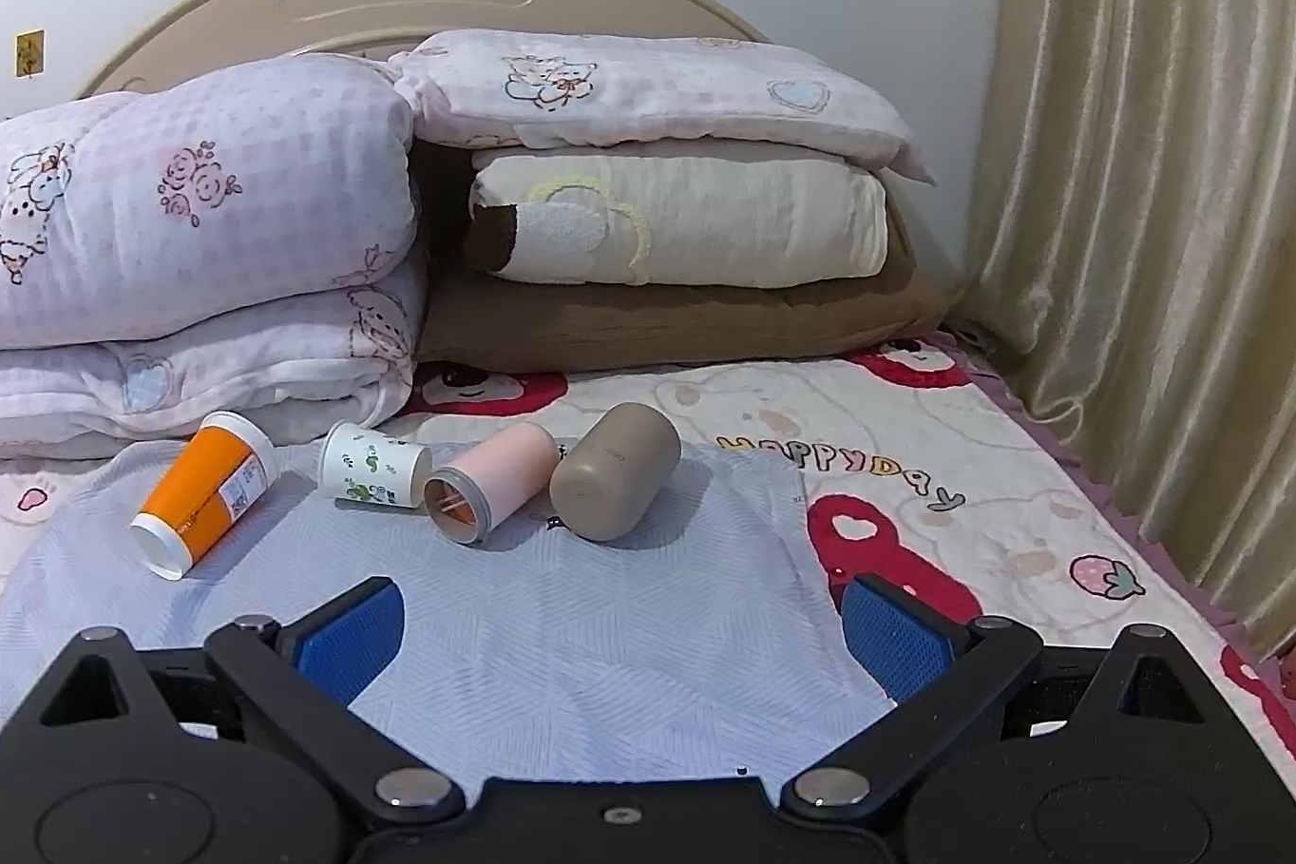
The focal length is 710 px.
Which would survive longer if the image were gradually cropped from the right: the taupe cup at (x=616, y=472) or the orange cup at (x=202, y=496)?
Answer:
The orange cup.
An instruction says 'move ___ from the taupe cup at (x=616, y=472) to reach the orange cup at (x=202, y=496)' in the camera's view. Which word would make it wrong, left or right?
Answer:
Right.
